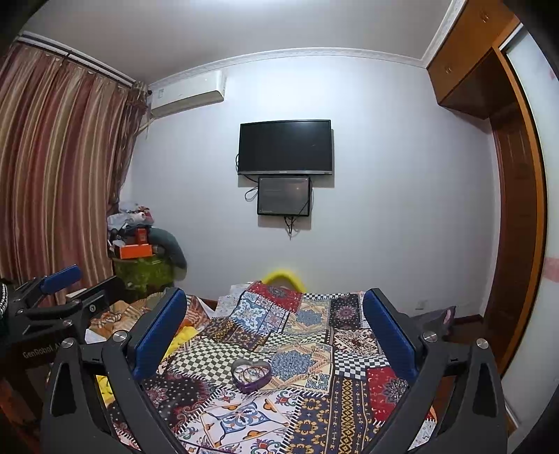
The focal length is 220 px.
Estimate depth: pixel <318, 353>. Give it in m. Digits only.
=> 0.53
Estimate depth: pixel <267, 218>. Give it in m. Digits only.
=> 1.71
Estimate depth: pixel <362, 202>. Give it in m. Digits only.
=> 1.53
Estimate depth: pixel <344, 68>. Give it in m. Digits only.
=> 1.45
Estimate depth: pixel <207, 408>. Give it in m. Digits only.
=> 0.33
